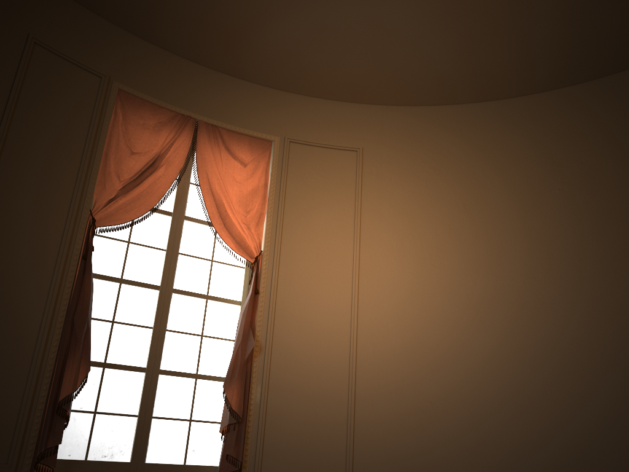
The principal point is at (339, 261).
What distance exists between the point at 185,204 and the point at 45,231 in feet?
3.69

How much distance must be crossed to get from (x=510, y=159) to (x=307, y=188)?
5.80 ft

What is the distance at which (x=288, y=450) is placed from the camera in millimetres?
3917

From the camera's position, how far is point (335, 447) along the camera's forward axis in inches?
157

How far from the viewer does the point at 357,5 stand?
4015mm

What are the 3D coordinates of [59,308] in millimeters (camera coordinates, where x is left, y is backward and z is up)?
(1809, -3515, -307)

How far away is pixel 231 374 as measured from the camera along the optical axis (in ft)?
12.8

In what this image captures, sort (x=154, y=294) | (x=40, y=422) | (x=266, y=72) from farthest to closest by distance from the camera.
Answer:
(x=266, y=72) → (x=154, y=294) → (x=40, y=422)

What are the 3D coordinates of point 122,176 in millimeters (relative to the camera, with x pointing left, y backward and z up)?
(1605, -4026, 629)

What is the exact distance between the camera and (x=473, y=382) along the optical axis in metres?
4.12

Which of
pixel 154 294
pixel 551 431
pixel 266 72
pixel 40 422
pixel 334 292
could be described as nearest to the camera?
pixel 40 422

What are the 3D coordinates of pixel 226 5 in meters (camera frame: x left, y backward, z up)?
(0.84, -4.07, 1.91)

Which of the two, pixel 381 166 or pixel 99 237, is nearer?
pixel 99 237

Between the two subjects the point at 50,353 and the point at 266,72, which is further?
the point at 266,72

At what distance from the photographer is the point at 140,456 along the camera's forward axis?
373 cm

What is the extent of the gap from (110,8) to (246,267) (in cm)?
223

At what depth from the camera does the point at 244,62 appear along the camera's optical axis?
4.64 m

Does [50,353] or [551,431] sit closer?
[50,353]

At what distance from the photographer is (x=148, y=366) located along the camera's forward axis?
3.93 m

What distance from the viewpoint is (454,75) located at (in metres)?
4.68

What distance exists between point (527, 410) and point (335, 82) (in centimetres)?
314

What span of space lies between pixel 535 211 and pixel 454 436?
1910mm

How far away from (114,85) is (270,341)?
2283 mm
